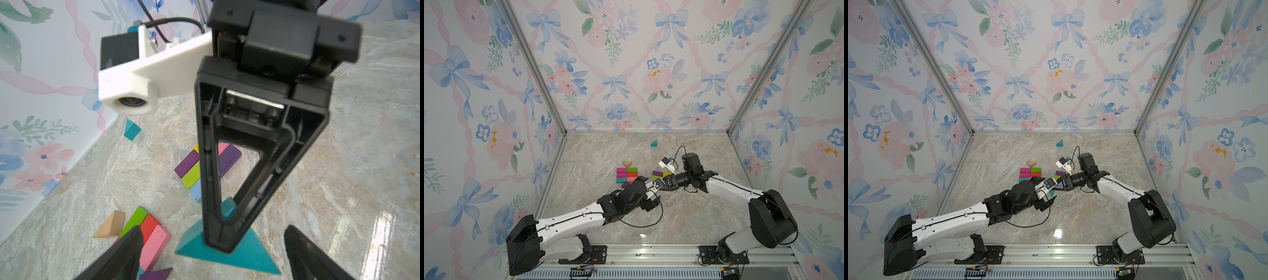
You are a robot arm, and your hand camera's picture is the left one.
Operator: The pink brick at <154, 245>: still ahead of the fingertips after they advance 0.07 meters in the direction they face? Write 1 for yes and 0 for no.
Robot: 1
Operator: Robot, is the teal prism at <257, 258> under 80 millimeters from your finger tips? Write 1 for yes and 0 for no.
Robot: 1
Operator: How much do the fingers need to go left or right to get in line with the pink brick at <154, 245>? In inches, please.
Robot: Probably 4.1 inches to the left.
